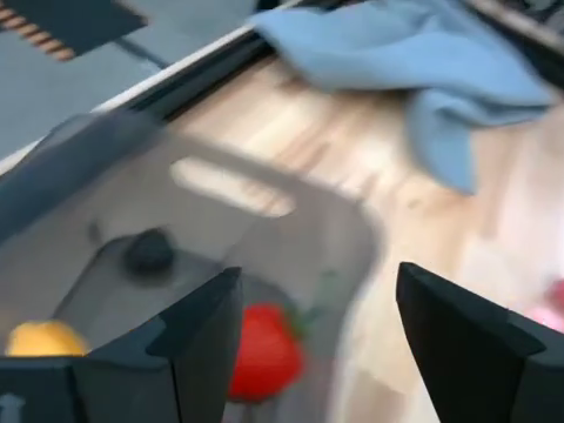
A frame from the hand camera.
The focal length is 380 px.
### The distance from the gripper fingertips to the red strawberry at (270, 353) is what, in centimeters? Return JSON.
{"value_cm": 7.2}

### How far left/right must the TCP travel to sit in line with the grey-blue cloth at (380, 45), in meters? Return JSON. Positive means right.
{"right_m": 0.080}

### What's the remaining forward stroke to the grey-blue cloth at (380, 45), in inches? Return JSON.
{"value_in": 11.7}

